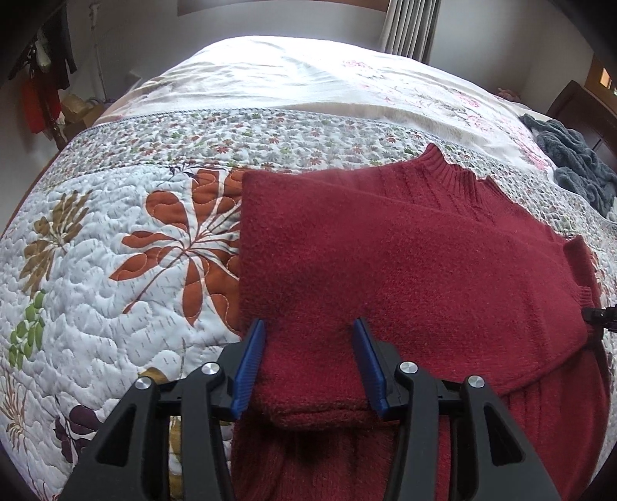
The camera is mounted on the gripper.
Estimate the distance that separates the point at (170, 142) and the point at (140, 254).
A: 0.174 m
B: 1.420 m
C: 0.350 m
D: 0.705 m
Answer: A: 0.174 m
depth of the point at (263, 79)
A: 0.759 m
B: 0.117 m
C: 0.407 m
D: 0.218 m
Answer: C: 0.407 m
Find the distance between the point at (232, 146) and the camera.
A: 0.228 m
B: 0.122 m
Answer: A: 0.228 m
how far the point at (263, 79) from the point at (232, 146)
A: 0.336 m
B: 0.168 m
C: 0.084 m
Answer: A: 0.336 m
Q: distance between the point at (166, 143) and the point at (214, 169)?
A: 0.055 m
B: 0.105 m
Answer: B: 0.105 m
Estimate depth: the point at (166, 143).
A: 0.427 m
B: 0.224 m
Answer: B: 0.224 m
please estimate depth for the point at (285, 242)
A: 0.141 m
B: 0.213 m
Answer: A: 0.141 m
